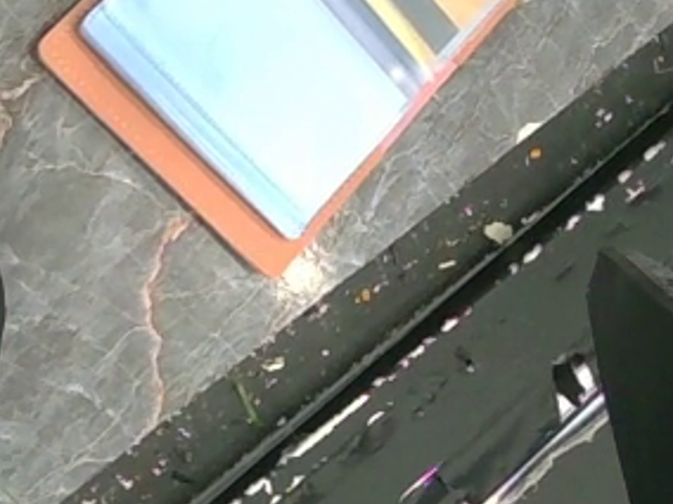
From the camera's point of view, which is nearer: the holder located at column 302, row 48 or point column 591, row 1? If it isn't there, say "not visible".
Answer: holder located at column 302, row 48
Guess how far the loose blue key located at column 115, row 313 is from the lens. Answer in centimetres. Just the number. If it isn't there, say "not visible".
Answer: not visible
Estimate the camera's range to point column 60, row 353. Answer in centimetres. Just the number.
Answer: 31.2
